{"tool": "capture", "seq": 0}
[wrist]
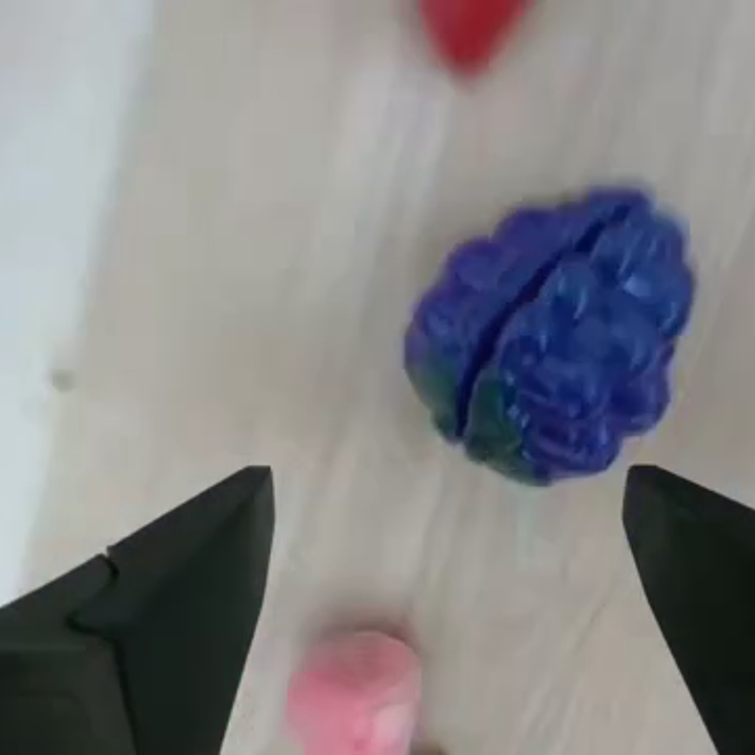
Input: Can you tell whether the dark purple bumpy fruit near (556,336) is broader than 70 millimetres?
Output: No
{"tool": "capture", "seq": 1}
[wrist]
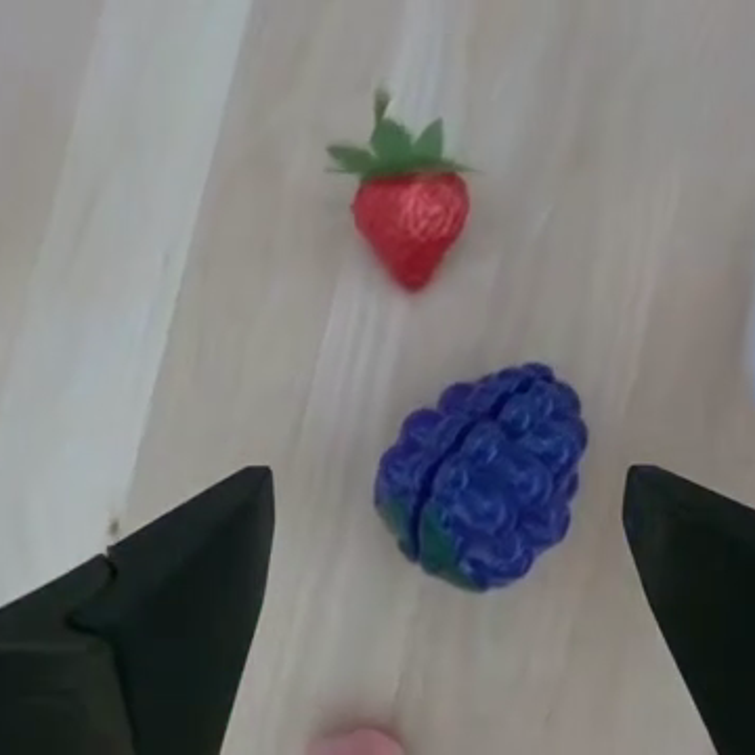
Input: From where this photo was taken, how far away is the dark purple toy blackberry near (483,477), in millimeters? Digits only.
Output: 160
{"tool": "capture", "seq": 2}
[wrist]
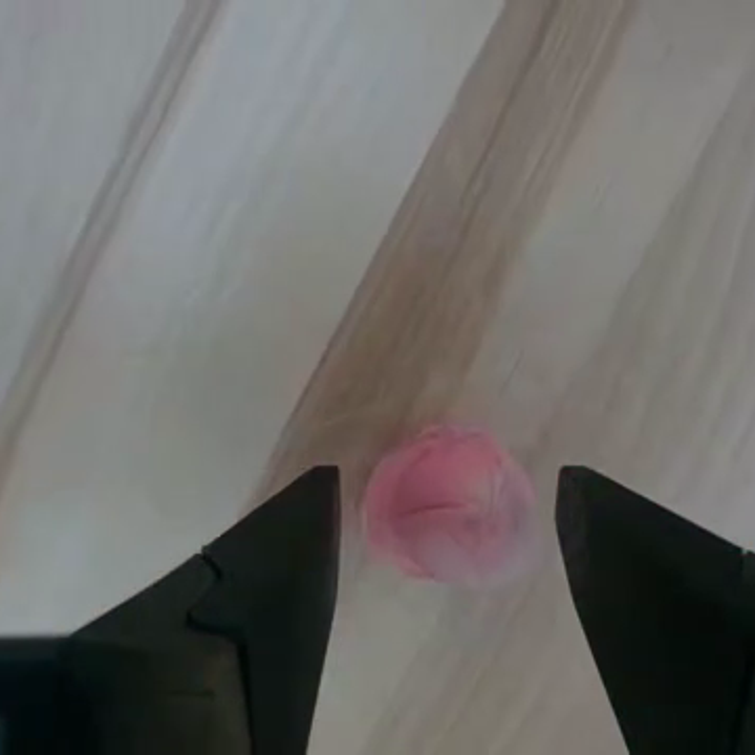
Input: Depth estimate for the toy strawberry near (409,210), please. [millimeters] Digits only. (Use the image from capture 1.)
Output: 177
